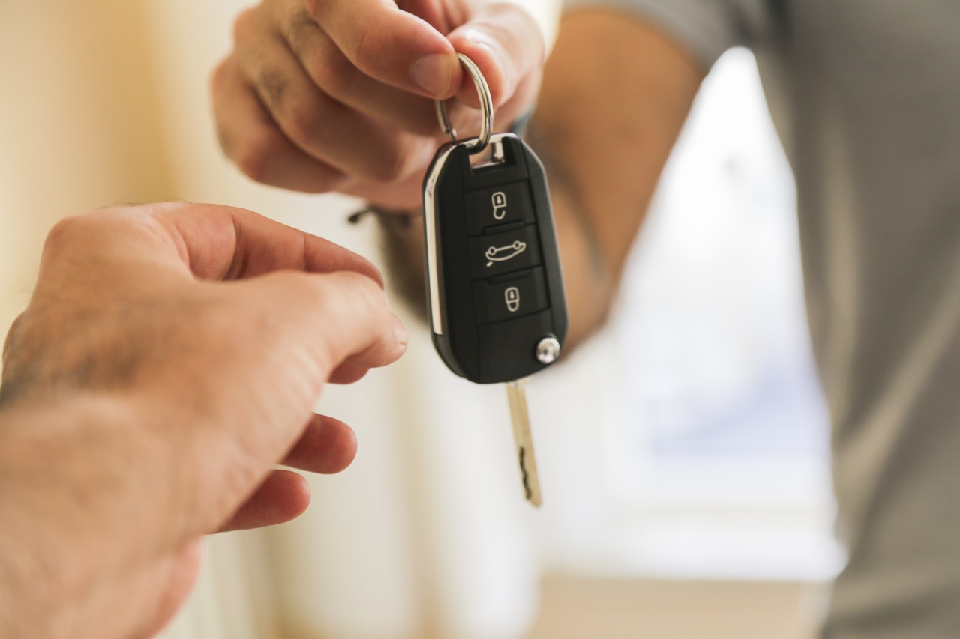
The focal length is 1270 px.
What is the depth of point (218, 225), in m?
0.335
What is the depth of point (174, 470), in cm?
27.0
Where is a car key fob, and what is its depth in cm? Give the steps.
Pixel: (493, 262)
Opposite edges: (475, 141), (504, 381)
Size in the image = √((504 − 475)² + (381 − 141)²) = 242 px
True size ≈ 7.2 cm
Depth = focal length × true size / size in the image = 1270 × 7.2 / 242 = 37.8 cm
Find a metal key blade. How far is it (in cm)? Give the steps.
Pixel: (523, 440)
Opposite edges: (514, 381), (535, 506)
Size in the image = √((535 − 514)² + (506 − 381)²) = 127 px
True size ≈ 3.9 cm
Depth = focal length × true size / size in the image = 1270 × 3.9 / 127 = 39.0 cm
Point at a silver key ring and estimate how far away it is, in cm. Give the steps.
Pixel: (483, 109)
Opposite edges: (470, 153), (472, 61)
Size in the image = √((472 − 470)² + (153 − 61)²) = 92 px
True size ≈ 2.7 cm
Depth = focal length × true size / size in the image = 1270 × 2.7 / 92 = 37.3 cm
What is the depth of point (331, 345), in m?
0.296
